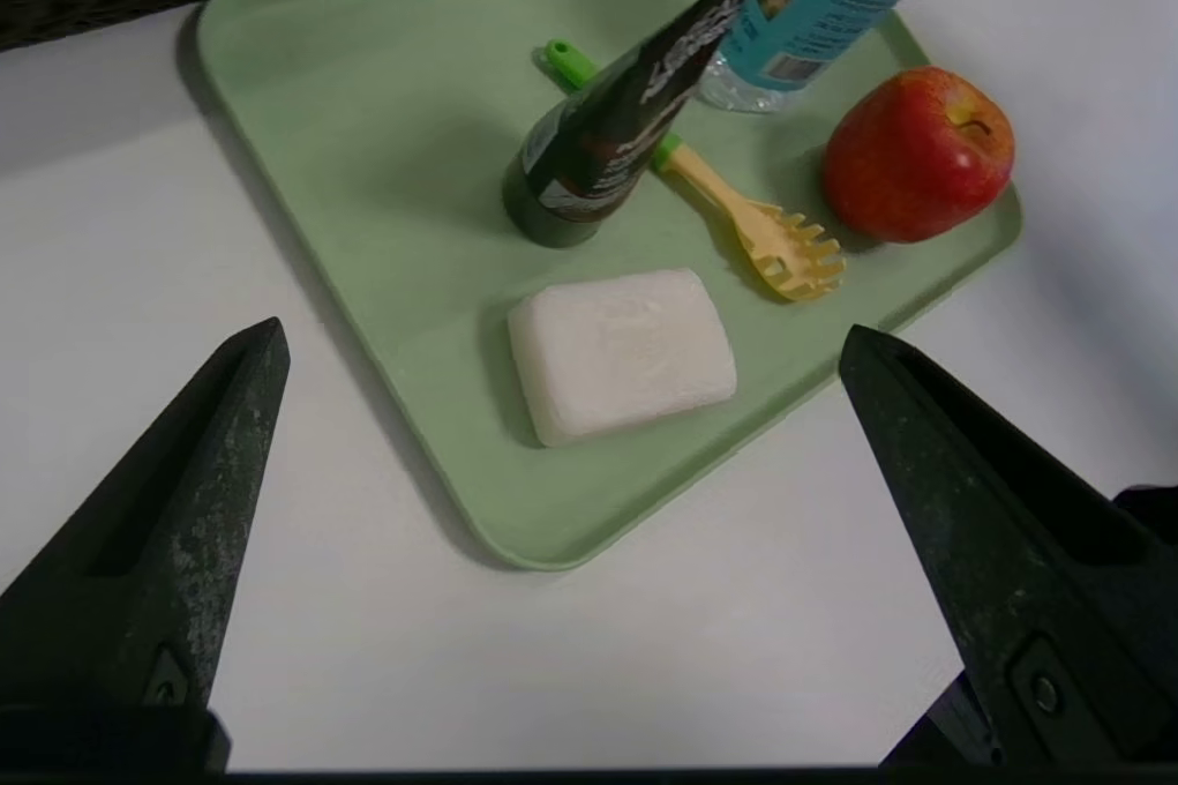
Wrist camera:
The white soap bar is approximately two inches in width.
